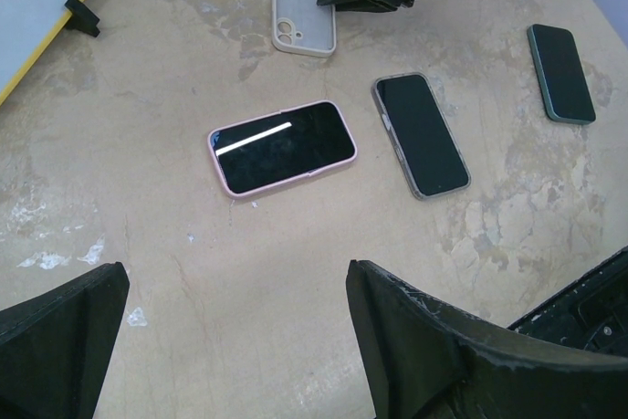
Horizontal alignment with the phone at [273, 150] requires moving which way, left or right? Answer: That's right.
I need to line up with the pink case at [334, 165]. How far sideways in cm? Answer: About 8.7 cm right.
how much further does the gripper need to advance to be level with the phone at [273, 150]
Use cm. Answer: 22.8 cm in the pointing direction.
